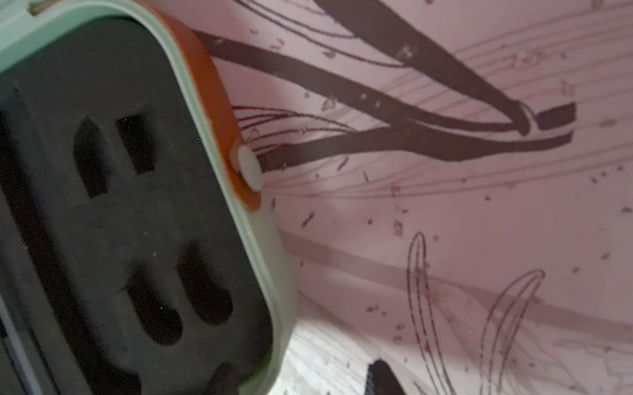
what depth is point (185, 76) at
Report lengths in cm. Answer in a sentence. The distance from the camera to point (185, 76) is 9.2 centimetres.
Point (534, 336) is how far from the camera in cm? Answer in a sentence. Seen from the camera, point (534, 336) lies at a depth of 11.1 centimetres.
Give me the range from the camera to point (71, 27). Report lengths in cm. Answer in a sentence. The z-distance from the camera to point (71, 27) is 9.7 centimetres.
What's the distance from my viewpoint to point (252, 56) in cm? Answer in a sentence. The z-distance from the camera to point (252, 56) is 10.7 centimetres.
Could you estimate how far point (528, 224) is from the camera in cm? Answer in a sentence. The camera is separated from point (528, 224) by 10.6 centimetres.
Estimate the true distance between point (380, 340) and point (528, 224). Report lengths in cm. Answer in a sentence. The real-world distance between point (380, 340) and point (528, 224) is approximately 5.0 centimetres.
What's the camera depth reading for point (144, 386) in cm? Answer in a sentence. In camera coordinates, point (144, 386) has a depth of 11.5 centimetres.
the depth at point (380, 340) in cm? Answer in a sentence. Measured from the camera, point (380, 340) is 11.7 centimetres away.
